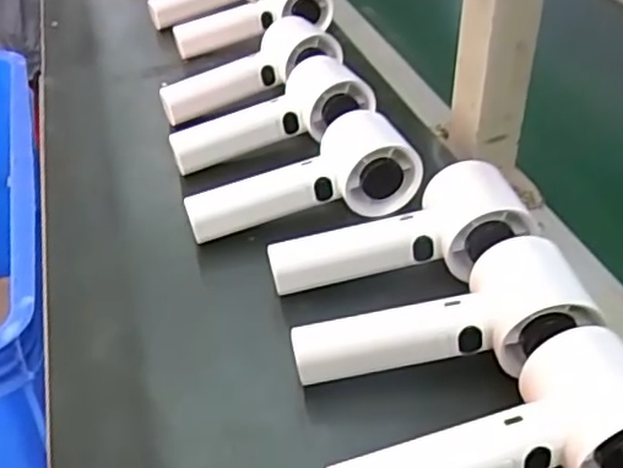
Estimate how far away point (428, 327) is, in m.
0.358
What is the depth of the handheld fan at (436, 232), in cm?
44.0
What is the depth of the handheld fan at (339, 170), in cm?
50.0
